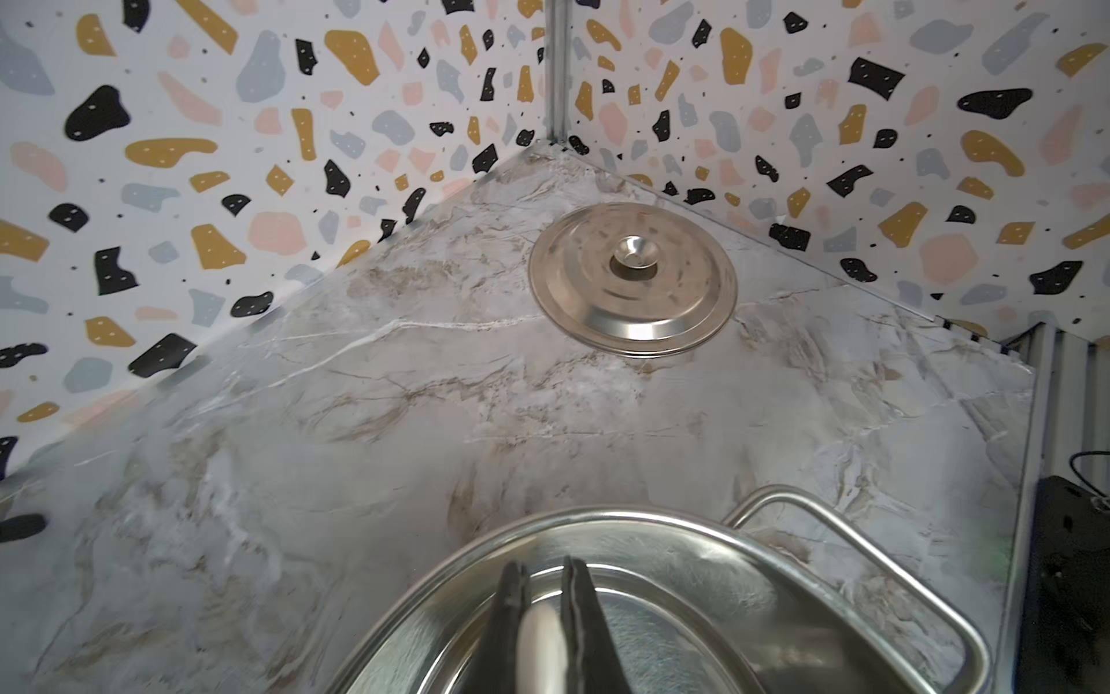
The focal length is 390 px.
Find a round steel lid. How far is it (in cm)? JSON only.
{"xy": [630, 273], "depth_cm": 47.0}
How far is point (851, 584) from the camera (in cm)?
31.1
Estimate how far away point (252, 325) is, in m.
0.460
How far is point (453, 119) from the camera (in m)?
0.549
